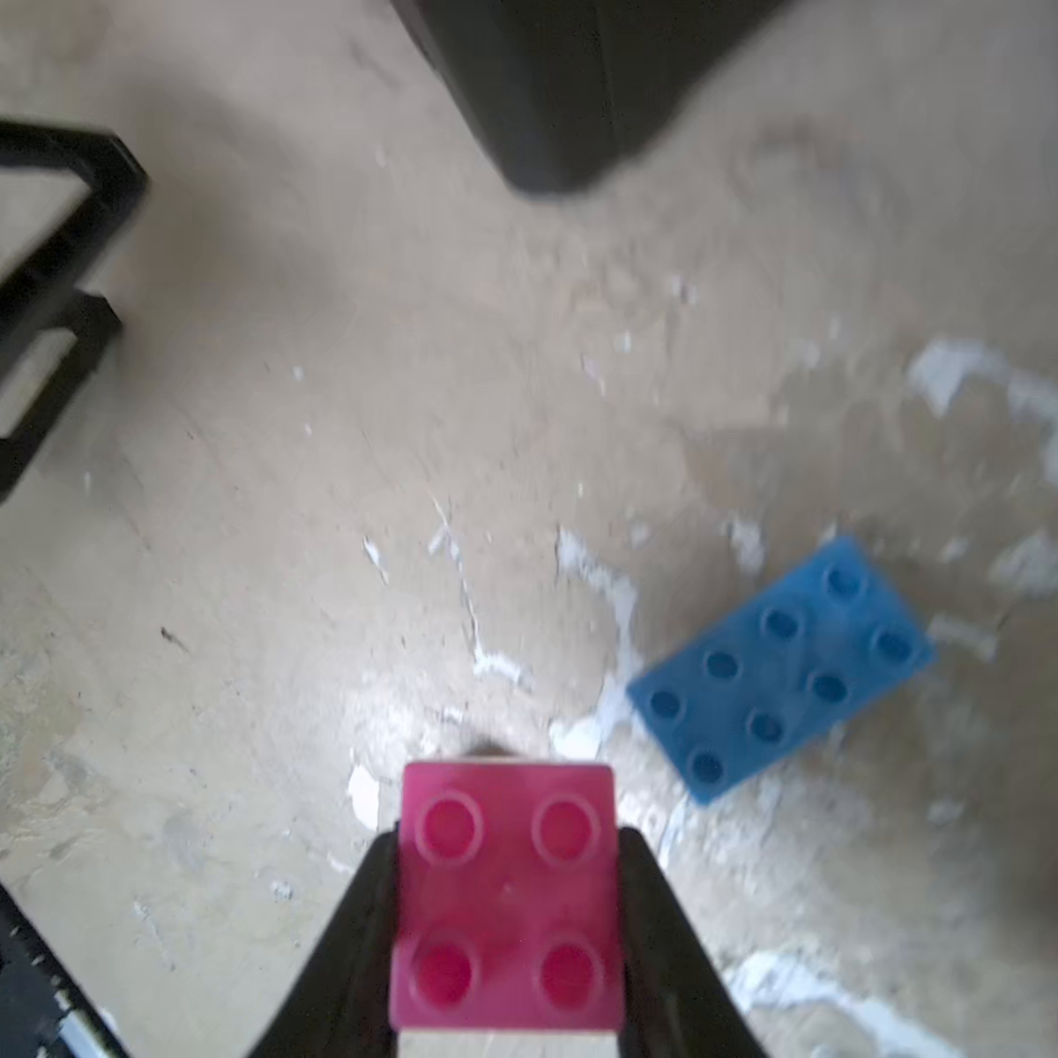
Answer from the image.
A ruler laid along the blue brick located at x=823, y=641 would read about 6.3 cm.
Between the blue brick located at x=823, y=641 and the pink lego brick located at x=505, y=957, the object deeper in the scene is the blue brick.
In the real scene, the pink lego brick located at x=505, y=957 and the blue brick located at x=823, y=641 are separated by 9.9 cm, point to point.
